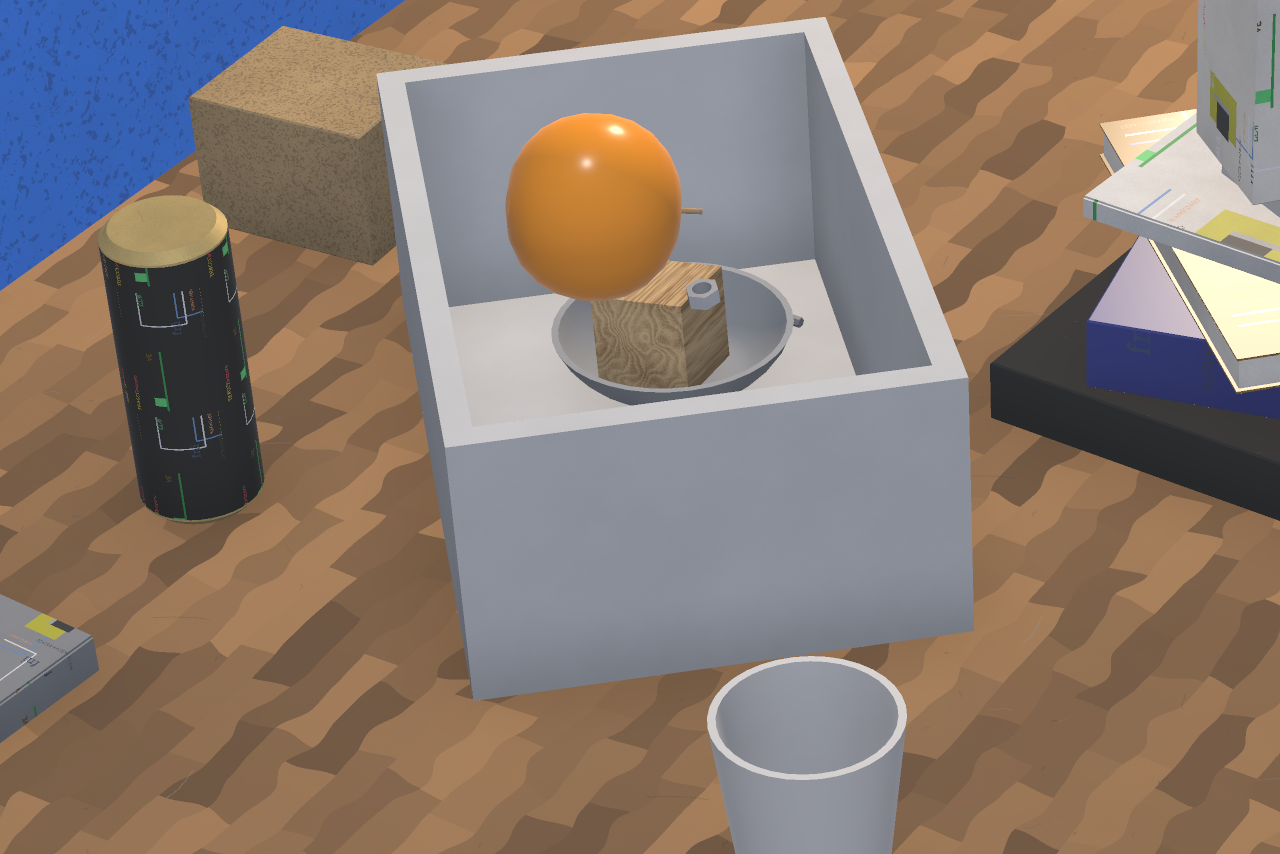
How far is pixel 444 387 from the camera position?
1.501 meters

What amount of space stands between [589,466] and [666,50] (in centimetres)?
29.8

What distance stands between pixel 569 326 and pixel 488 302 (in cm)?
7.3

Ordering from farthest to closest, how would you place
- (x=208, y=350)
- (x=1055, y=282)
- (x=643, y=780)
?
(x=1055, y=282), (x=208, y=350), (x=643, y=780)

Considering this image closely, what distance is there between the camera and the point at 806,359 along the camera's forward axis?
171.6 cm

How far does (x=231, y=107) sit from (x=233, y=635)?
32.5 cm

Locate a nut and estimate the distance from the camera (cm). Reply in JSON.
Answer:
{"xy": [703, 294], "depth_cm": 164.9}

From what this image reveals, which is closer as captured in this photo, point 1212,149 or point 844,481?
point 844,481

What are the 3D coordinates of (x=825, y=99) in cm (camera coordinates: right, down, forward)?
(8.0, -14.1, 168.3)

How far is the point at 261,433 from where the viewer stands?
5.582 feet

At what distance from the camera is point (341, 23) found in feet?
7.753

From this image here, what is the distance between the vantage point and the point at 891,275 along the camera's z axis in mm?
1563

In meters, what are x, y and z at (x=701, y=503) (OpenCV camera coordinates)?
(0.024, 0.029, 1.497)

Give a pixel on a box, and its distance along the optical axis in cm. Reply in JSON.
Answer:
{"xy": [301, 143], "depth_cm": 179.4}

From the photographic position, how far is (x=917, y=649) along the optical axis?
154.2 cm

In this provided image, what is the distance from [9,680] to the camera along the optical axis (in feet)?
5.039

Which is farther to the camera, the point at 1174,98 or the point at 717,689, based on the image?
the point at 1174,98

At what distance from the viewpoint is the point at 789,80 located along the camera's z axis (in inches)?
68.24

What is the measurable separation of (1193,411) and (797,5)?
0.460 metres
